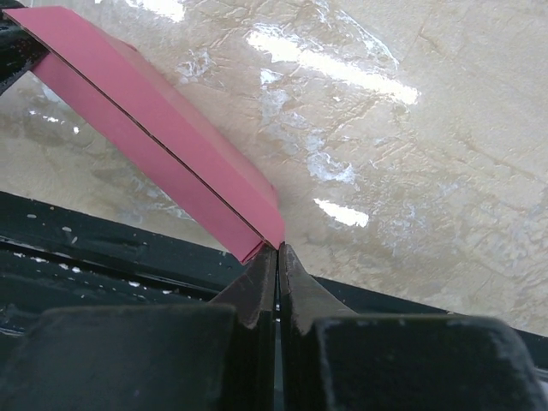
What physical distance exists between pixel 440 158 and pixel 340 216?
8.0 cm

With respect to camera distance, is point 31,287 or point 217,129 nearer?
point 217,129

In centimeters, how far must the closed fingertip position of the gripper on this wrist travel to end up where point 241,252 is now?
2.0

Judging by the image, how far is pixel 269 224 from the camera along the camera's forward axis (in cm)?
15.5

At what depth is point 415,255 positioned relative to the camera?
254 millimetres

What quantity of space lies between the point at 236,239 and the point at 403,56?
0.522 feet

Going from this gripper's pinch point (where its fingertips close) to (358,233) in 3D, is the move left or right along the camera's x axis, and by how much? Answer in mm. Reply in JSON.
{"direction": "right", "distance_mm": 58}

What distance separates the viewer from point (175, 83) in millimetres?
210

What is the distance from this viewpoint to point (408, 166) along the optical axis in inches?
9.20

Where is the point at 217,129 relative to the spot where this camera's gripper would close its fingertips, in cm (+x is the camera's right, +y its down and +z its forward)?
(-4.0, -7.1, 7.0)

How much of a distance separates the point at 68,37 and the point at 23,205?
0.552ft

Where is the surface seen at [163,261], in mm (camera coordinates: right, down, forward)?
(-88, 38, 252)

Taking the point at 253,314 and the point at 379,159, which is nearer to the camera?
the point at 253,314

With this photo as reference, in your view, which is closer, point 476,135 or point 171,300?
point 476,135

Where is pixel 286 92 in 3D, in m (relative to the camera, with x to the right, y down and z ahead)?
(0.004, -0.076, 0.215)

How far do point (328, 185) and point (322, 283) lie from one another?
77 mm

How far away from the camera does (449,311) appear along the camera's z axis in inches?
10.63

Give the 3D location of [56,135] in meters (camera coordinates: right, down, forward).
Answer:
(-0.145, -0.049, 0.216)

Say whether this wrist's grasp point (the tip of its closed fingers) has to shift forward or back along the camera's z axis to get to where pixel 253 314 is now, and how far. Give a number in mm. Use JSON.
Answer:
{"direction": "back", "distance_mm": 77}

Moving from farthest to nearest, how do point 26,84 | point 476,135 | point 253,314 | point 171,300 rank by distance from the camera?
point 171,300 → point 476,135 → point 26,84 → point 253,314

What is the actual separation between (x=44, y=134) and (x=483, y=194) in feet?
0.99

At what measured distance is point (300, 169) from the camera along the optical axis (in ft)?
0.76

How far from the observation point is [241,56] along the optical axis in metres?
0.21

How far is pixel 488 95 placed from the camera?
0.22m

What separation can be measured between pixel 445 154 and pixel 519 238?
9.3 cm

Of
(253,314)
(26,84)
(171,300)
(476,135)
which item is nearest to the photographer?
(253,314)

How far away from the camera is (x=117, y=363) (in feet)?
0.10
